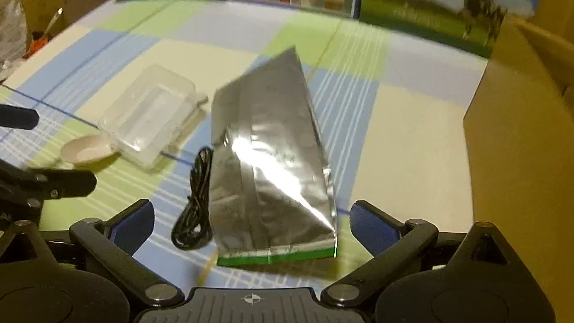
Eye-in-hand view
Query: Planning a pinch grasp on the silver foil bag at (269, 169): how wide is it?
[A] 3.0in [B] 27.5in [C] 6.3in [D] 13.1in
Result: A
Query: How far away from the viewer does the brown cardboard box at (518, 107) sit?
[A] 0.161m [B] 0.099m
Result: A
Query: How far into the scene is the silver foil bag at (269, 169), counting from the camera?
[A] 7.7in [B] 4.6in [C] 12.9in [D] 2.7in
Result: A
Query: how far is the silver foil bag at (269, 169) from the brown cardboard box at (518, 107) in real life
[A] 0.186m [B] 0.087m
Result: A
